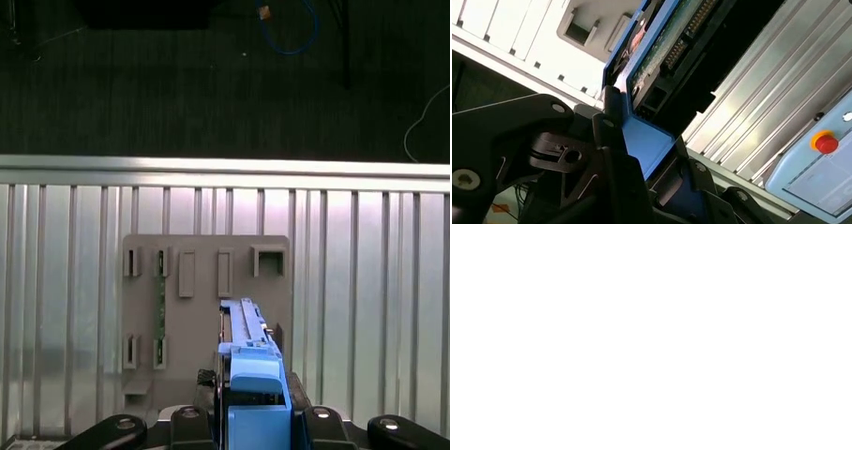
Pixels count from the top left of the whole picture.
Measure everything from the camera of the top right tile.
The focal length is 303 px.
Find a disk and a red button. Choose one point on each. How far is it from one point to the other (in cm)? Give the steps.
Disk: at (674, 32), depth ≈ 13.2 cm
Red button: at (824, 143), depth ≈ 45.7 cm
Gap in the image plane ≈ 29.8 cm
Depth gap = 45.7 − 13.2 = 32.5 cm
Distance = √(gap in the image plane² + depth gap²) = √(29.8² + 32.5²) = 44.1 cm
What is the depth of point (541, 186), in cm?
124.2
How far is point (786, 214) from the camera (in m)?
0.62
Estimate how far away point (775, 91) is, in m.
0.48
